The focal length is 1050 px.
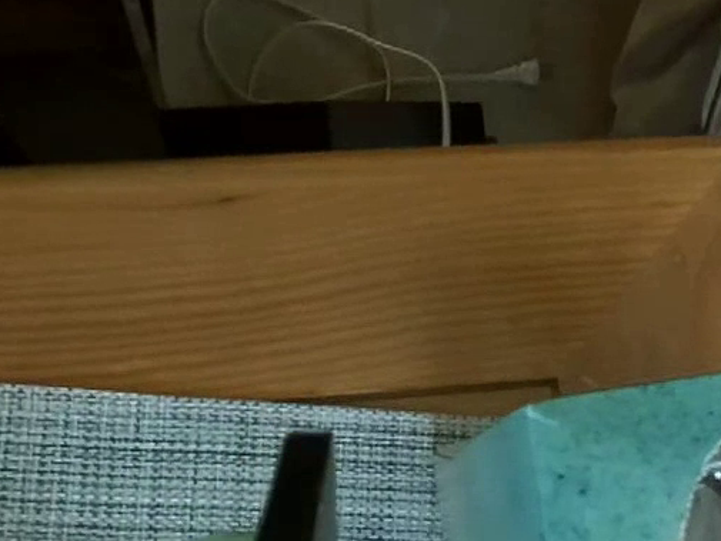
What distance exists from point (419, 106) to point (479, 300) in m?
0.583

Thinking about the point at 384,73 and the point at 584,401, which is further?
the point at 384,73

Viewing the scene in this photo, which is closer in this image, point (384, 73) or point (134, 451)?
point (134, 451)

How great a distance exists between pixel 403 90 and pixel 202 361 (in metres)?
0.770

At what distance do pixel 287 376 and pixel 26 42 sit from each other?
357 mm

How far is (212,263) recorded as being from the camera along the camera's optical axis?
0.345 metres

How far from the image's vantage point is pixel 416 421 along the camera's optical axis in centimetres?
33.8

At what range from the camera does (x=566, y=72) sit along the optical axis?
108.6cm

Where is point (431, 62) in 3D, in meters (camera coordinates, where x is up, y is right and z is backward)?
(0.212, 0.074, -1.083)

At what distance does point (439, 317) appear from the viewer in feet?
1.129

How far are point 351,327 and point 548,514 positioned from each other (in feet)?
0.533

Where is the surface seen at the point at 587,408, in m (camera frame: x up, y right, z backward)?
(-0.027, 0.044, -0.199)

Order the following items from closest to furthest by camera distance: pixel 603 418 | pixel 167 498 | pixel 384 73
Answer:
pixel 603 418, pixel 167 498, pixel 384 73

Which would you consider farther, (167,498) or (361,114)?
(361,114)

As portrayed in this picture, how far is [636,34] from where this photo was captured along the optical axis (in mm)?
957

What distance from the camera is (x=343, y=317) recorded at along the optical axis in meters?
0.344

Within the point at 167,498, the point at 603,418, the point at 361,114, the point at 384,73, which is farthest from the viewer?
the point at 384,73

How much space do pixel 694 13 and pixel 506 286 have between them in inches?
24.47

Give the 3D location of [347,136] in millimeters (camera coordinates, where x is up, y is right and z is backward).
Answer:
(114, -10, -907)

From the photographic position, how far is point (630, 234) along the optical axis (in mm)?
351

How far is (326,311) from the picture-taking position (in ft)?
1.129

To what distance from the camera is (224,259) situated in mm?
346

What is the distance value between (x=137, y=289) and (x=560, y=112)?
0.801 meters
